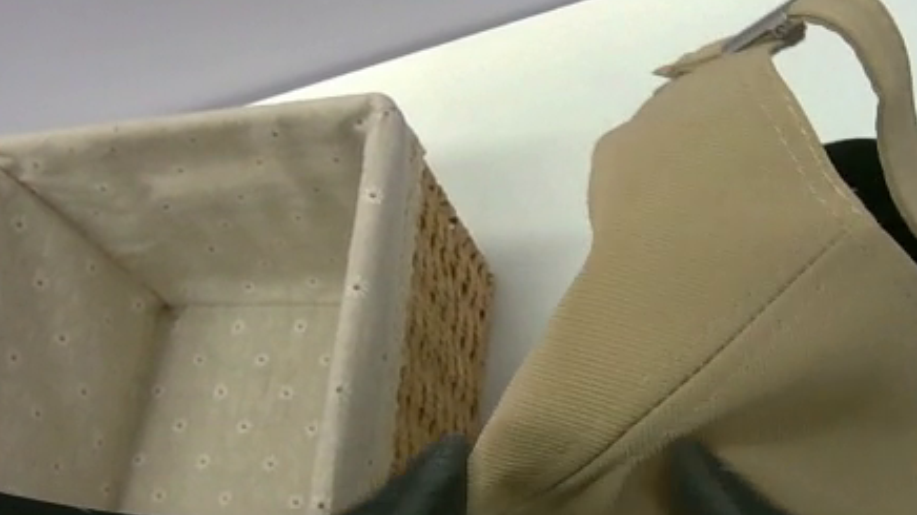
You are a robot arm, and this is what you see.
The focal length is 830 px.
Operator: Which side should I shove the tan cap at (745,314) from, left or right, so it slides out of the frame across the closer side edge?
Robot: Left.
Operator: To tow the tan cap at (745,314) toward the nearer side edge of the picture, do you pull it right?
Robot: Yes.
